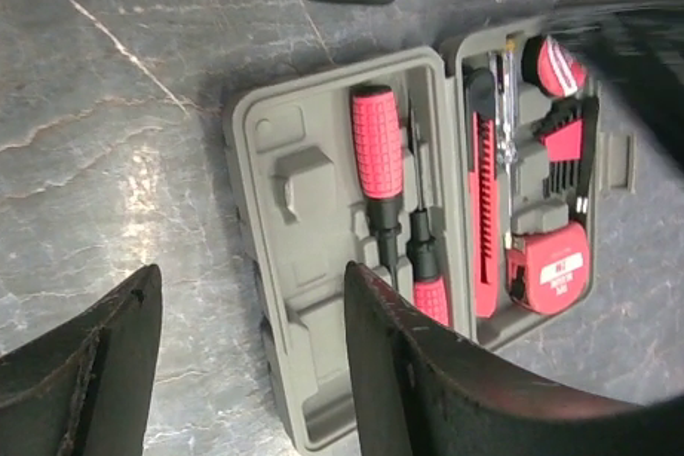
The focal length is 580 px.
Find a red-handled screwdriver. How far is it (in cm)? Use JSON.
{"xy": [377, 138], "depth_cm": 28.8}
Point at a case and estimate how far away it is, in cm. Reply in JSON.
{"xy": [288, 131], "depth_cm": 28.3}
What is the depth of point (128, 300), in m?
0.12
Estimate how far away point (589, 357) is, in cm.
47.1
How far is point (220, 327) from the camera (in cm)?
29.8
